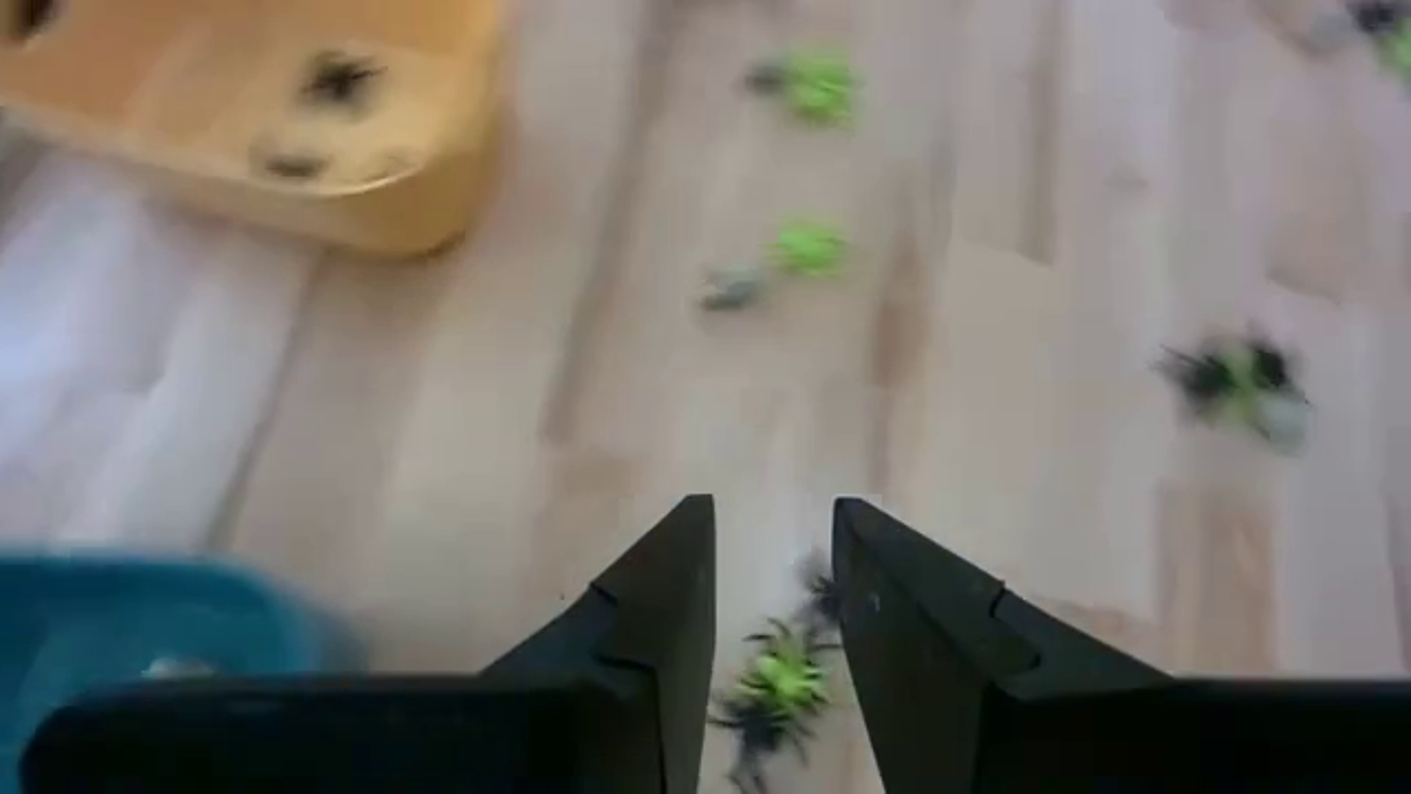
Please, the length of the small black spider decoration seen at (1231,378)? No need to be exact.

Approximately 55 mm.

